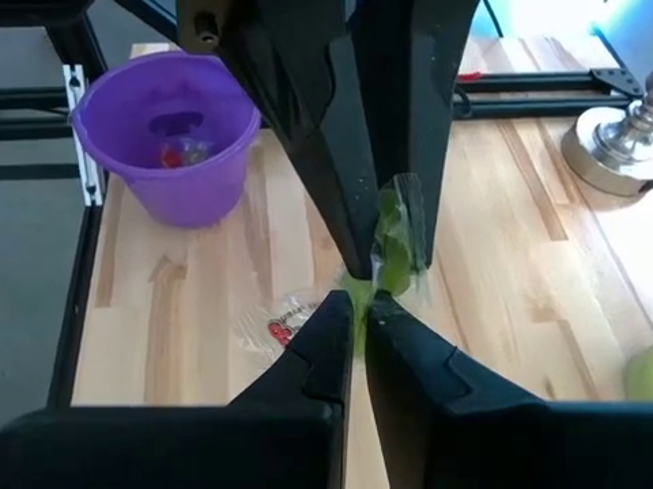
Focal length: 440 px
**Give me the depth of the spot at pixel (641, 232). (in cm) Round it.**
53 centimeters

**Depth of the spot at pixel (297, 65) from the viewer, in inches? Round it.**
3 inches

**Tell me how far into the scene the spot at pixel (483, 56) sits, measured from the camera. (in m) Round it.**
0.69 meters

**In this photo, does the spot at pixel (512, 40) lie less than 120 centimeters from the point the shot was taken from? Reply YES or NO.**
YES

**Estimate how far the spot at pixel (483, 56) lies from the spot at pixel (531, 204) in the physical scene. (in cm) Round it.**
28 centimeters

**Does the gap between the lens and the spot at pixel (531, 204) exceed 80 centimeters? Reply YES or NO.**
NO

